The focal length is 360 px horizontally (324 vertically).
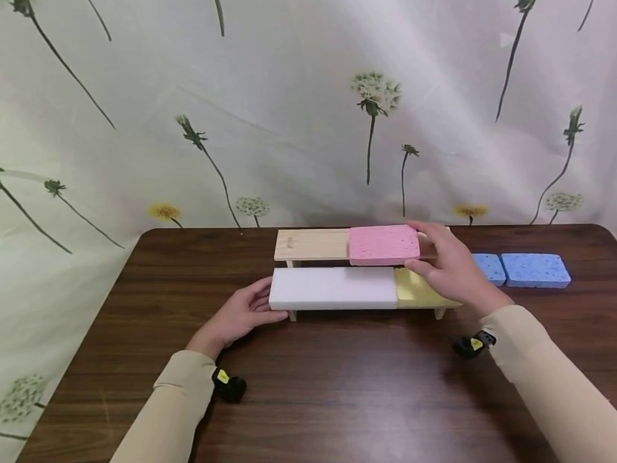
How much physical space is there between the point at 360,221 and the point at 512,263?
1.004ft

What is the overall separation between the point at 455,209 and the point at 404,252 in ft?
0.826

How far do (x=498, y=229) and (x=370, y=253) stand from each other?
380 mm

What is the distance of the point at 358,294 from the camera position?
0.571 m

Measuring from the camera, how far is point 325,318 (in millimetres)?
619

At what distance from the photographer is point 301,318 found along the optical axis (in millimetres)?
619

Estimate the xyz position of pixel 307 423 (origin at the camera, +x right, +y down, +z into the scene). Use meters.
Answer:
(0.000, 0.297, 0.508)

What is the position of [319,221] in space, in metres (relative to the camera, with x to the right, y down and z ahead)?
(0.023, -0.024, 0.761)

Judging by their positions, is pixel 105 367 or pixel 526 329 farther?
pixel 105 367

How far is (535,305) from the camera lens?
0.597m

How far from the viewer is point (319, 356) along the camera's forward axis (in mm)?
574

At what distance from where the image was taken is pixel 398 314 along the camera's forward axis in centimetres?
60.2

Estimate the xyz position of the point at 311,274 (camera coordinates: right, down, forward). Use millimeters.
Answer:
(6, 77, 581)

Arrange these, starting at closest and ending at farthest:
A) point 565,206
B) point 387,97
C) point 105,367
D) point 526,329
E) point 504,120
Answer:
point 526,329, point 387,97, point 504,120, point 105,367, point 565,206

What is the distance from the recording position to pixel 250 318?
1.877 ft

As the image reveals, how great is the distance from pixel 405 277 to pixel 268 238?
0.317 meters

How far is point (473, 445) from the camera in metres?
0.464

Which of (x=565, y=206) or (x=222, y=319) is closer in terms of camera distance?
(x=222, y=319)

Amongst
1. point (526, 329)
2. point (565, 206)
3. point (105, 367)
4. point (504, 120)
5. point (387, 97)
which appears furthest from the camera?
point (565, 206)

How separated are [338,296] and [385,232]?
13.8cm

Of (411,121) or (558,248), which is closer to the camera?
(411,121)

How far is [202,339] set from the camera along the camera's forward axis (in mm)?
537

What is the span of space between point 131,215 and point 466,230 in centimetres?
69.0
